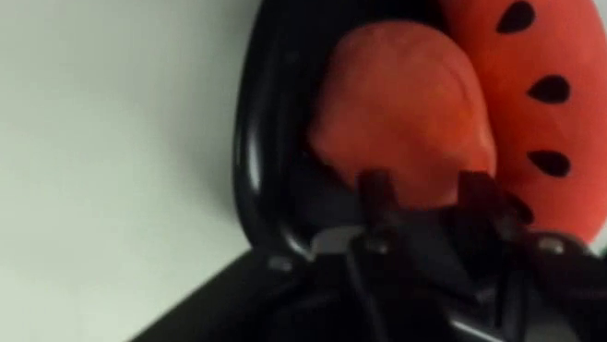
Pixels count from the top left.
**Question:** Estimate depth: the spot at x=569, y=256. No need to be exact. Don't use digits.
**Answer:** Twelve centimetres

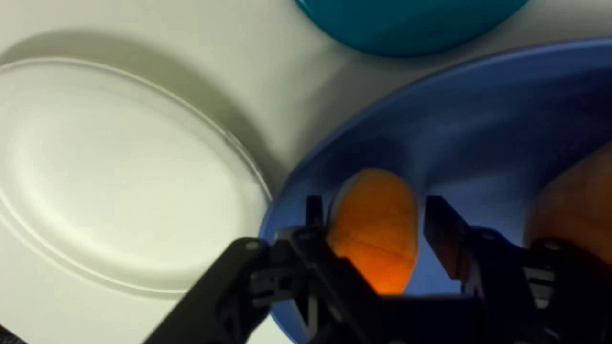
**Question:** Estimate depth: the spot at x=100, y=192. No need to be exact. Don't use digits.
**Answer:** Twenty-one centimetres

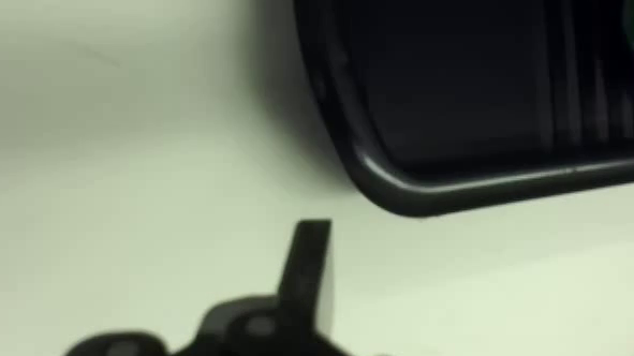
**Question:** Estimate depth: the spot at x=92, y=250. No need to be exact. Don't use digits.
**Answer:** Twenty-four centimetres

